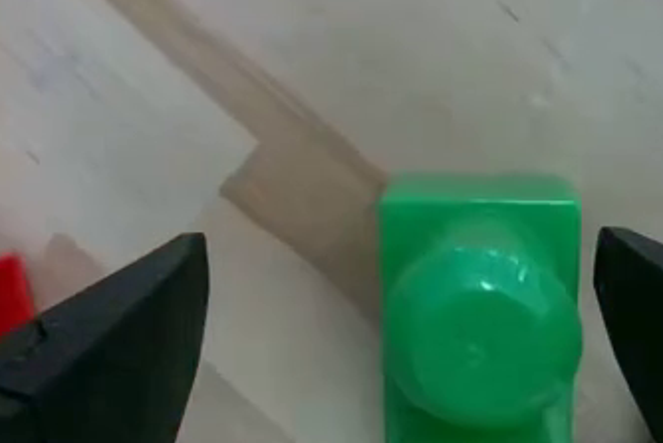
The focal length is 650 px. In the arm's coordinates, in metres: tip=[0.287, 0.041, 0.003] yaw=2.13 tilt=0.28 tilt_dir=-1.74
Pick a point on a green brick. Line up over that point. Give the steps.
Green brick: pixel (479, 322)
Going straight down, the gripper lands at: (420, 269)
Offset right in the image ≈ 0.011 m
Offset up in the image ≈ 0.001 m
Image right, in the arm's axes = (cos(yaw), sin(yaw)) = (cos(2.13), sin(2.13)) = (-0.531, 0.848)
Image up, in the arm's axes = (-sin(yaw), cos(yaw)) = (-0.848, -0.531)
Move = offset right × image right + offset up × image up = 0.011 × (-0.531, 0.848) + 0.001 × (-0.848, -0.531) = (-0.007, 0.009) m
Goal = tip + move = (0.287, 0.041) + (-0.007, 0.009) = (0.280, 0.050) m
Distance to move = √((-0.007)² + 0.009²) = 0.011 m
Lined up already (within 0.02 m)? 0.011 < 0.02, so yes
